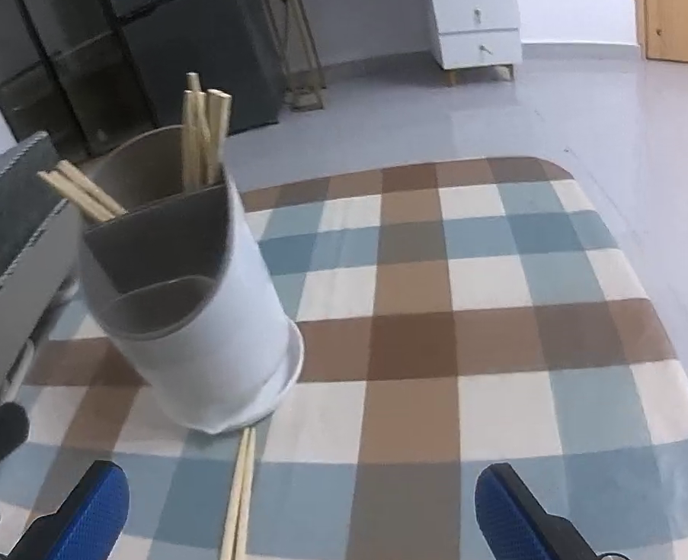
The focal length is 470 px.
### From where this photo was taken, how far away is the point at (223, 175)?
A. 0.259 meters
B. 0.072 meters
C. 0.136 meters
A

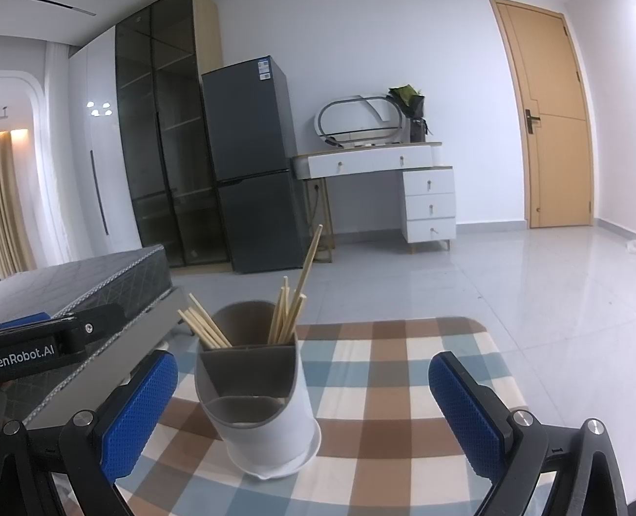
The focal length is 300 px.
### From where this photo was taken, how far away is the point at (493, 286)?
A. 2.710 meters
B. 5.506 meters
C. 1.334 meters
C

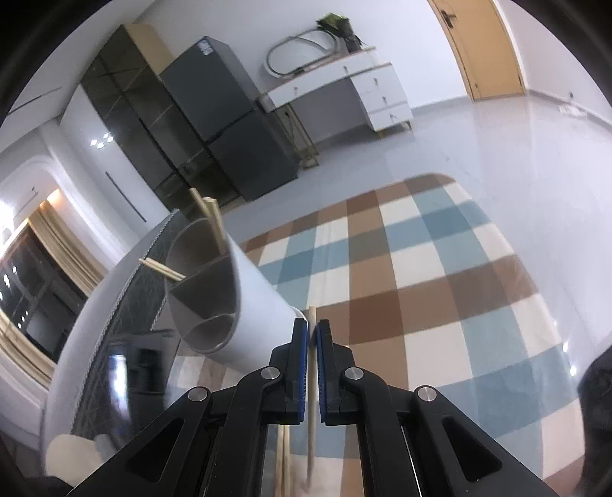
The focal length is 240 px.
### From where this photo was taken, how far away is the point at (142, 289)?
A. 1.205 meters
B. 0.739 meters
B

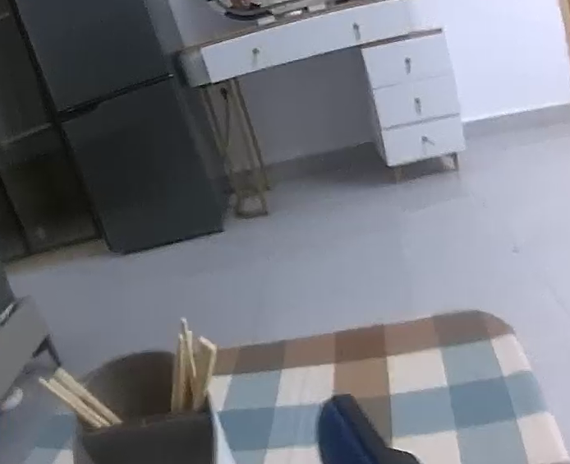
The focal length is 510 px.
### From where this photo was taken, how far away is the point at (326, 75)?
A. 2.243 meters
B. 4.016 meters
A

